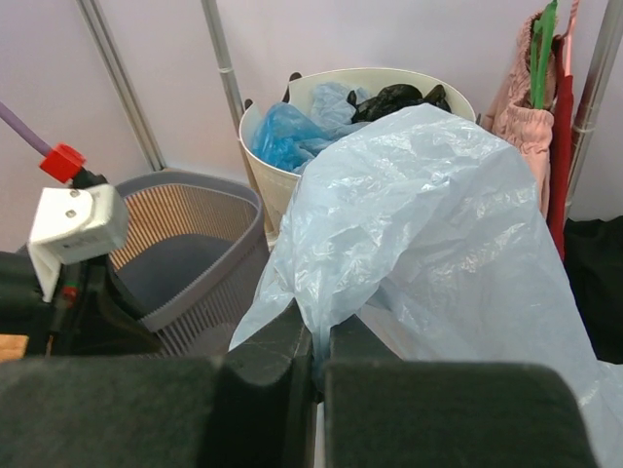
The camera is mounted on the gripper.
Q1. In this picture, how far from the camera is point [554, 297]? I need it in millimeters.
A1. 128 millimeters.

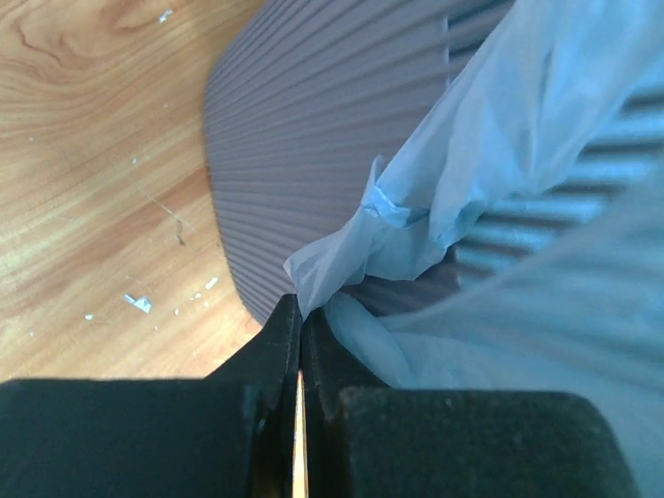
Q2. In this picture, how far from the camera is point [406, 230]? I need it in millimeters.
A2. 123 millimeters.

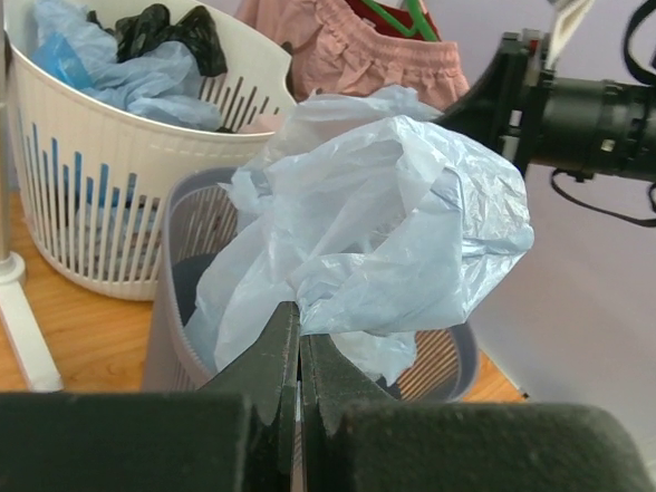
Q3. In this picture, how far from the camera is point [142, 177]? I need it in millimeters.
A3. 459 millimeters.

